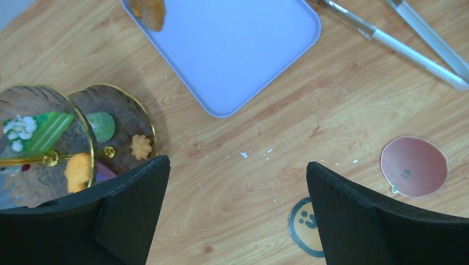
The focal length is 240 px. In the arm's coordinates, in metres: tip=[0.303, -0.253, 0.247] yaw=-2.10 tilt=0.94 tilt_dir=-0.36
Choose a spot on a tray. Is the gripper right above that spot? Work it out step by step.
Tray: at (228, 42)
Spot straight below the gripper: (272, 154)
Error right in the picture ≈ -0.072 m
Error up in the picture ≈ 0.179 m
Picture right, in the arm's axes = (cos(yaw), sin(yaw)) = (cos(-2.10), sin(-2.10)) = (-0.505, -0.863)
Picture up, in the arm's axes = (-sin(yaw), cos(yaw)) = (0.863, -0.505)
Move = error right × picture right + error up × picture up = -0.072 × (-0.505, -0.863) + 0.179 × (0.863, -0.505) = (0.191, -0.028) m
Target = tip + move = (0.303, -0.253) + (0.191, -0.028) = (0.494, -0.281) m
Distance to move = √(0.191² + (-0.028)²) = 0.193 m
Lined up (within 0.02 m)? 0.193 ≥ 0.02, so no
